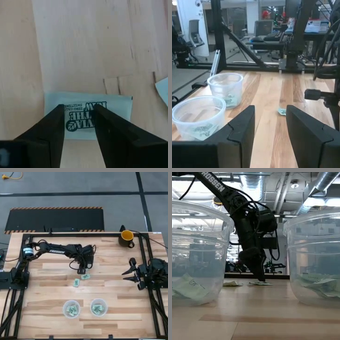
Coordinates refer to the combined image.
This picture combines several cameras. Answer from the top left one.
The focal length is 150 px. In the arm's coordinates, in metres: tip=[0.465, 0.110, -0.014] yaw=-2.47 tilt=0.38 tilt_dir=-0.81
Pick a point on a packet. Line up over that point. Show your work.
Packet: at (86, 113)
Spot straight below the gripper: (81, 111)
Error right in the picture: about 0.004 m
Error up in the picture: about 0.000 m
Picture right, in the arm's axes = (cos(yaw), sin(yaw)) = (cos(-2.47), sin(-2.47)) = (-0.783, -0.622)
Picture up, in the arm's axes = (-sin(yaw), cos(yaw)) = (0.622, -0.783)
Move = error right * picture right + error up * picture up = 0.004 * (-0.783, -0.622) + 0.000 * (0.622, -0.783) = (-0.003, -0.002) m
New position = tip + move = (0.465, 0.110) + (-0.003, -0.002) = (0.462, 0.108) m
Length of the move = sqrt((-0.003)^2 + (-0.002)^2) = 0.004 m
Lined up before moving (within 0.02 m)? 0.004 < 0.02, so yes
